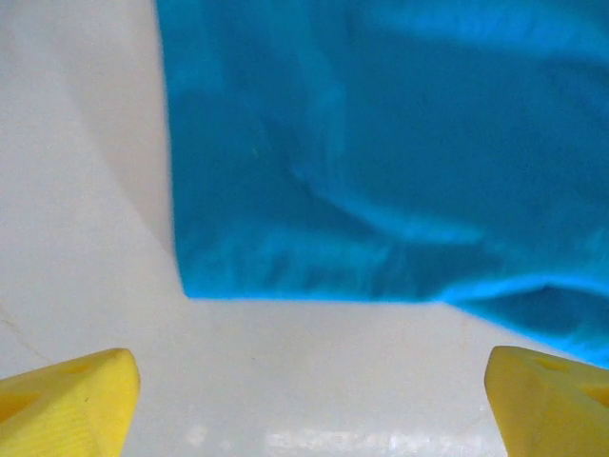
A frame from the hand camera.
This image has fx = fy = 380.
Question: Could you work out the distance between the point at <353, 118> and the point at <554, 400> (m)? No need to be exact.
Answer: I get 0.15 metres.

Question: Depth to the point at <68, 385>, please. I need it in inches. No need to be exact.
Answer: I'd say 3 inches.

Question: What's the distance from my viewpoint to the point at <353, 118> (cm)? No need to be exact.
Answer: The depth is 19 centimetres.

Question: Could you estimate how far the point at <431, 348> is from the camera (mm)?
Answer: 192 millimetres or so.

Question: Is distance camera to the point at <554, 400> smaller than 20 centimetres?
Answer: yep

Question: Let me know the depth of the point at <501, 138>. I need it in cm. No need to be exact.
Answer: About 19 centimetres from the camera.

